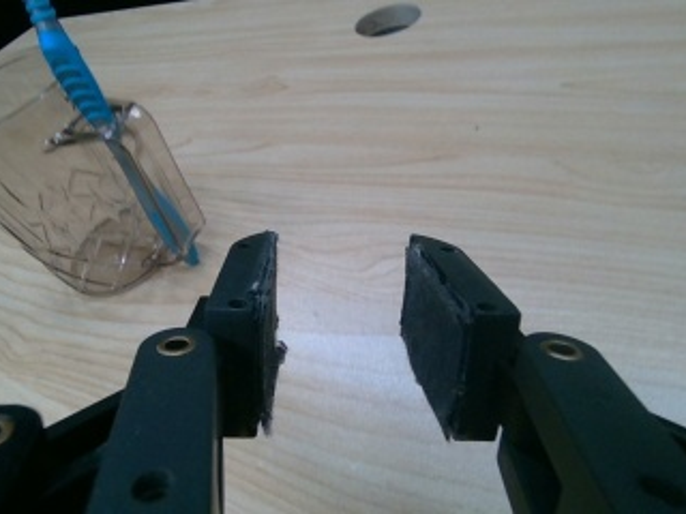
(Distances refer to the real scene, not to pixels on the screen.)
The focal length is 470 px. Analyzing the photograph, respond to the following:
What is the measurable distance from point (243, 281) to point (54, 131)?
13.8 cm

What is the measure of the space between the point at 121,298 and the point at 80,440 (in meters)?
0.18

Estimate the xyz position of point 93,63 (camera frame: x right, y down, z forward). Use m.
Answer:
(-0.259, -0.202, 0.460)

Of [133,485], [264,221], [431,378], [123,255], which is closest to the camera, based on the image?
[133,485]

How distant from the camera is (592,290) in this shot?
0.18m

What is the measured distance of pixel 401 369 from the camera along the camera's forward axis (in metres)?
0.17

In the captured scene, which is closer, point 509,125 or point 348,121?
point 509,125

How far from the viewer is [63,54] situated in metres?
0.15

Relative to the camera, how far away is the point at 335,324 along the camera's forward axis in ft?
0.63

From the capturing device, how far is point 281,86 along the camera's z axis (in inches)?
13.02

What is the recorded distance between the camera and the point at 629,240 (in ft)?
0.61

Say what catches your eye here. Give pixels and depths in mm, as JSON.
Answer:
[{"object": "cup", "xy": [48, 202], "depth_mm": 182}]

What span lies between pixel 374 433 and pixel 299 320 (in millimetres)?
58

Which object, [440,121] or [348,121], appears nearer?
[440,121]

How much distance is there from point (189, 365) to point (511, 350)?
0.05 metres

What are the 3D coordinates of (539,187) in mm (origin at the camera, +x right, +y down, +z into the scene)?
(87, -31, 215)

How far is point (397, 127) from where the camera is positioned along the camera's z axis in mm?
268

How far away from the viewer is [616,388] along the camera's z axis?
65mm
